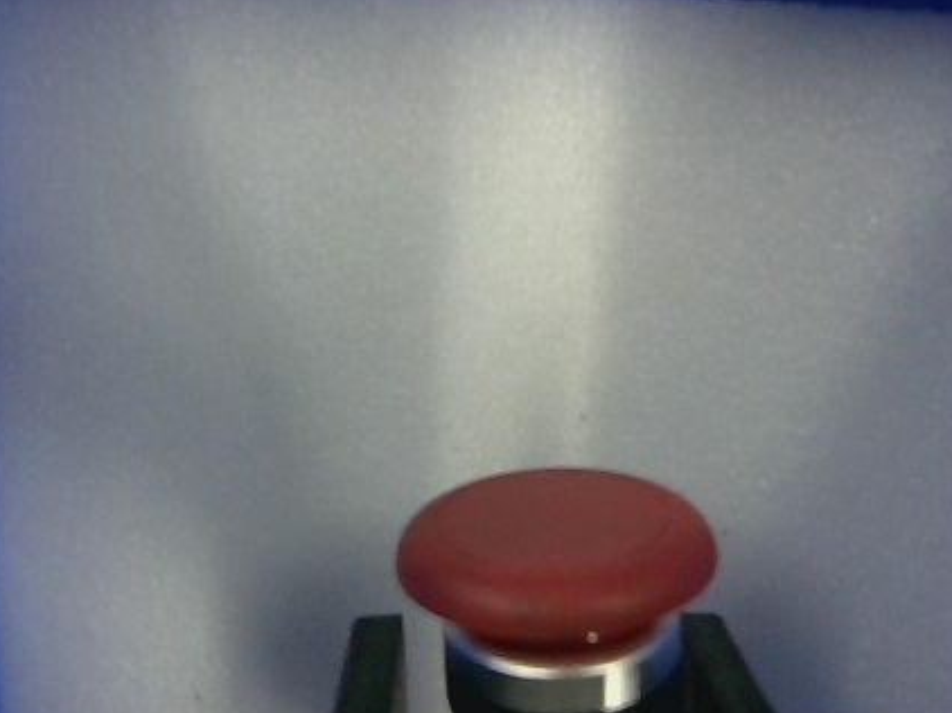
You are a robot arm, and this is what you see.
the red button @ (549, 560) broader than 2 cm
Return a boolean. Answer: true
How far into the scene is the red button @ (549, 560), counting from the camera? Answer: I'd say 5.3 in.
